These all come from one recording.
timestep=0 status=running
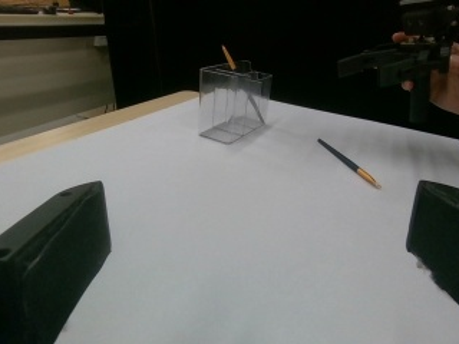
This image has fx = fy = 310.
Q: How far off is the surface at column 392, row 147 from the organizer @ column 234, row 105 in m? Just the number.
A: 0.268
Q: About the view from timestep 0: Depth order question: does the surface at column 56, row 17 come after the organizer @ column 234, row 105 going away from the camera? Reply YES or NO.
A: YES
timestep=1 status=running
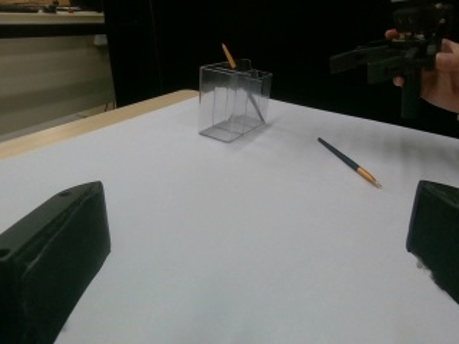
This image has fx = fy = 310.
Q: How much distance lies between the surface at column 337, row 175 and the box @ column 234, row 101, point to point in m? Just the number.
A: 0.172
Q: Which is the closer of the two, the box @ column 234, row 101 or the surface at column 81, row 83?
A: box @ column 234, row 101
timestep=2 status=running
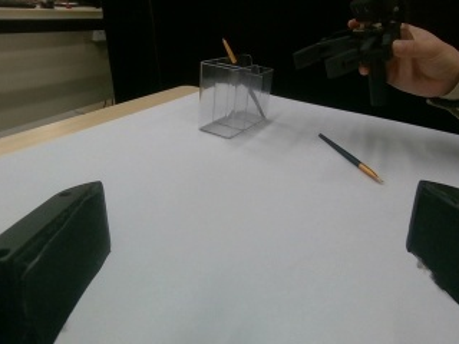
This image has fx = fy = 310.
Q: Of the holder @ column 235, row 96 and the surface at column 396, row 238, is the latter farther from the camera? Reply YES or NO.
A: NO
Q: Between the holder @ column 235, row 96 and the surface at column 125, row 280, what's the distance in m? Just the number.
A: 0.293
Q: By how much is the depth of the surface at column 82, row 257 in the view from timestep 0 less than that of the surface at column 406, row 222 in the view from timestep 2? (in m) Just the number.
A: 0.237
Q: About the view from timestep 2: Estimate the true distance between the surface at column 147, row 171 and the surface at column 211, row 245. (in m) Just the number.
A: 0.143
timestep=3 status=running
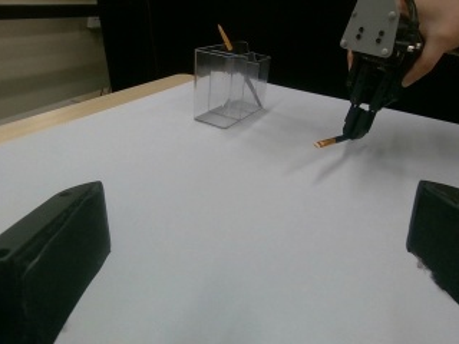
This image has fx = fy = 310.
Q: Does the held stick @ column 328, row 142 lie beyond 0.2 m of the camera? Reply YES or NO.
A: YES
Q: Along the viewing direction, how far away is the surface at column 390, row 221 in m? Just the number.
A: 0.295
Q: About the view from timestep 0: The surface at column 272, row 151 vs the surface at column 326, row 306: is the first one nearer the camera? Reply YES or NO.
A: NO
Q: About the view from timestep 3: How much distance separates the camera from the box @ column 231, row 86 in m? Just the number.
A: 0.422
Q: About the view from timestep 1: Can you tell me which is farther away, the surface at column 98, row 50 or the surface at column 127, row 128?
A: surface at column 98, row 50
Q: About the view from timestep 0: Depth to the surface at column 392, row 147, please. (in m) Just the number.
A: 0.501
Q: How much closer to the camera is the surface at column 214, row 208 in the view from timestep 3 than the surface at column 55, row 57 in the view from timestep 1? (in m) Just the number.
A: 1.196
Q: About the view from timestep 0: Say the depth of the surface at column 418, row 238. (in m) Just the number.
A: 0.089
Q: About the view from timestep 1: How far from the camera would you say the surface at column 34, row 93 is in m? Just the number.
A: 1.463
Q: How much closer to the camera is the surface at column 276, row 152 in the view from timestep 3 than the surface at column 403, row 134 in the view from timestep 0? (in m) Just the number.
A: 0.160
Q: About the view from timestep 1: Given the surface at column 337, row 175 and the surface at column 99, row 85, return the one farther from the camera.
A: surface at column 99, row 85
